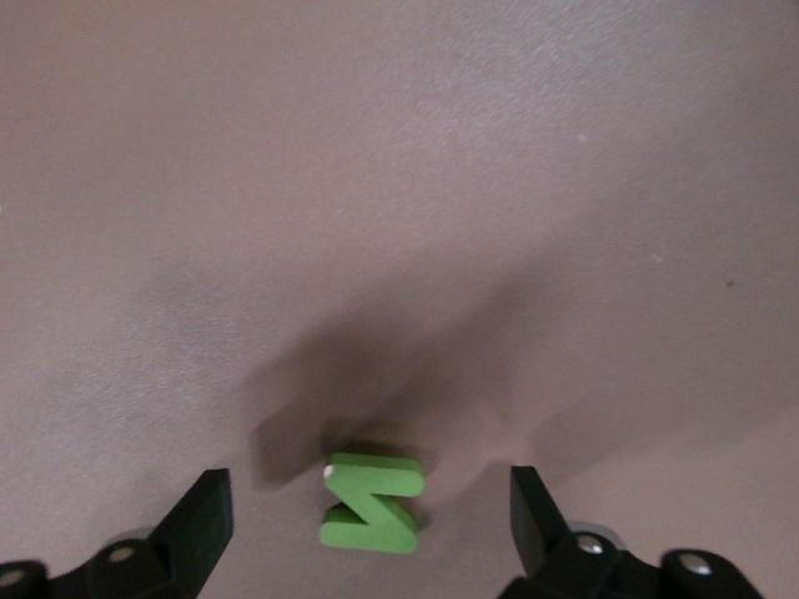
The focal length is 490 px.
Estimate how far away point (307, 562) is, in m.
0.168
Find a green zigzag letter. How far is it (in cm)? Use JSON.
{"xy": [371, 502], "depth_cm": 15.2}
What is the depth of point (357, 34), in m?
0.136
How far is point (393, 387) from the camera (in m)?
0.154
